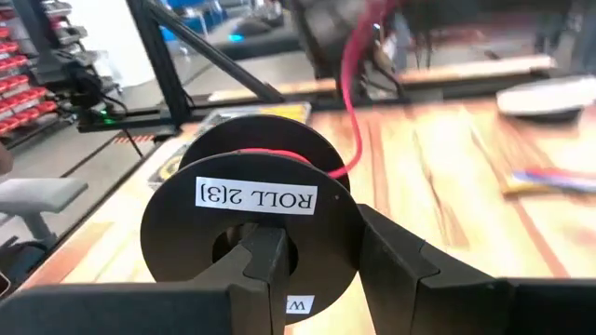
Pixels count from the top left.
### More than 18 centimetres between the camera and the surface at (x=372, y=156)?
yes

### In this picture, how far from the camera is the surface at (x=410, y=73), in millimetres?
645 millimetres

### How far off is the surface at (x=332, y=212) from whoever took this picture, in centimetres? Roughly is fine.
9 centimetres

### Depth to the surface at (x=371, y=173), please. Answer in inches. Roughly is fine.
16 inches

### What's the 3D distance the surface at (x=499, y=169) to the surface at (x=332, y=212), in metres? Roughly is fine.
0.37 metres

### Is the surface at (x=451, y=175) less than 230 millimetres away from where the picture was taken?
no

